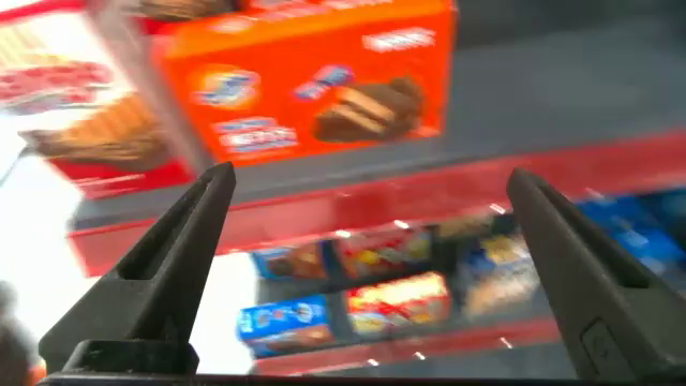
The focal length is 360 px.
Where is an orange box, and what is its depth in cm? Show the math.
Location: (308, 78)
Edge pixels: (177, 97), (451, 55)
Span in pixels = √((451 − 177)² + (97 − 55)²) = 277 px
Real span ≈ 17.6 cm
Distance from the camera = focal length × real span ÷ span in pixels = 360 × 17.6 ÷ 277 = 22.9 cm
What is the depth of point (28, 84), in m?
0.201
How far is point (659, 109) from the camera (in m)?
0.266
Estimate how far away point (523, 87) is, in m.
0.301
